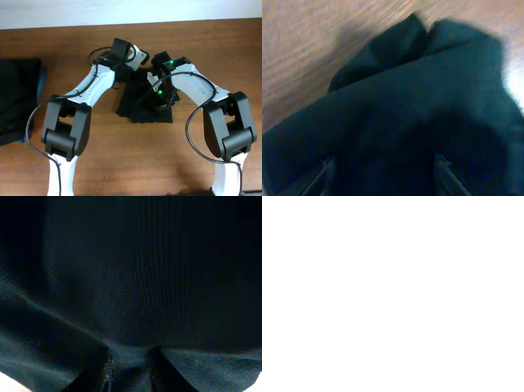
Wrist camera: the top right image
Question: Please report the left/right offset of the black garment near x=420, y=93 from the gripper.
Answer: right by 2.3 cm

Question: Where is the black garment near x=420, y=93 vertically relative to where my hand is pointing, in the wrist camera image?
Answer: up by 2.2 cm

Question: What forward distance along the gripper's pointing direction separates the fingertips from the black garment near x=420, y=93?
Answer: 4.0 cm

